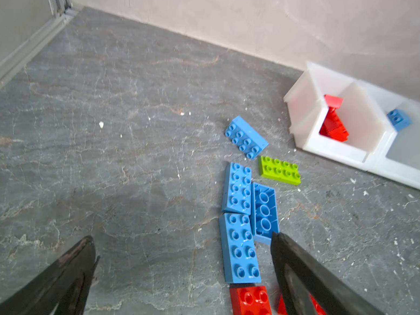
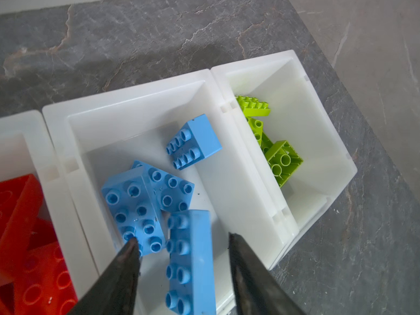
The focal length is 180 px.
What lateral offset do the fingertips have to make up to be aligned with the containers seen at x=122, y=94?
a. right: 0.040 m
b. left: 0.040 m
b.
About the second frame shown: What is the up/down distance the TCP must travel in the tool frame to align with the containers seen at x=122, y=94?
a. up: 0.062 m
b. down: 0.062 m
a.
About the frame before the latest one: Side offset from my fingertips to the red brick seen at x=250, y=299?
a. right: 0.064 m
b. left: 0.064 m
a.
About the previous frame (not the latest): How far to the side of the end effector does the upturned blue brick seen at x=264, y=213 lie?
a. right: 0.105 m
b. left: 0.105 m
a.
